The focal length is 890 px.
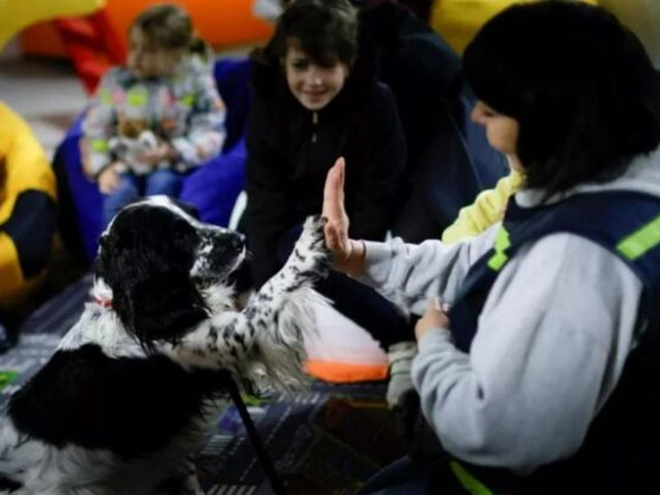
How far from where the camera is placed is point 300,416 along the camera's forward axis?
107 inches

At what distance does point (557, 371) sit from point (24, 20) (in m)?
3.49

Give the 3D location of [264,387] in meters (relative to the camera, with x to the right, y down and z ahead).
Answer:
(-0.16, 0.35, 2.22)

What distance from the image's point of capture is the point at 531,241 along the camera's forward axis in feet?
4.17

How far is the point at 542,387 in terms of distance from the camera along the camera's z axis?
47.8 inches

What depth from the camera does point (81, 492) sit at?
74.6 inches

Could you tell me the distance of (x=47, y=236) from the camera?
3567mm

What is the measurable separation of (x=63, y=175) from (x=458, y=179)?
1.89 metres

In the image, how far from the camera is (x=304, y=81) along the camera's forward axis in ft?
8.68

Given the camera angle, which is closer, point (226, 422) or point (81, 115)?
point (226, 422)

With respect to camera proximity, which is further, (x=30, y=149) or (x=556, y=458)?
(x=30, y=149)

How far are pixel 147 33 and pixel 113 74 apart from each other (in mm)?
281

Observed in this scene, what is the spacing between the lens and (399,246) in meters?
1.79

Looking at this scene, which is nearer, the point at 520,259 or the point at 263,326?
the point at 520,259

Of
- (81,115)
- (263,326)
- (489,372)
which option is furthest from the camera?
(81,115)

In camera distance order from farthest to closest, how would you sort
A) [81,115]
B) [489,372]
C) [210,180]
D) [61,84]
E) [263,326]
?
[61,84], [81,115], [210,180], [263,326], [489,372]

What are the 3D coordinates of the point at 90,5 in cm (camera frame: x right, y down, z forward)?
(-112, -113, 415)

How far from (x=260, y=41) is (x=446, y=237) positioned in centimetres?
403

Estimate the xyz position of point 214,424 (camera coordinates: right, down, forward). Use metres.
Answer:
(-0.30, 0.46, 2.32)

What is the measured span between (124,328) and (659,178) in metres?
1.16

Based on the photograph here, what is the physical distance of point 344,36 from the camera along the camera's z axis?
2637mm

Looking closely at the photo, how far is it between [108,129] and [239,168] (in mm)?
628

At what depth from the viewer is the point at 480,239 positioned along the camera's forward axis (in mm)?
1755
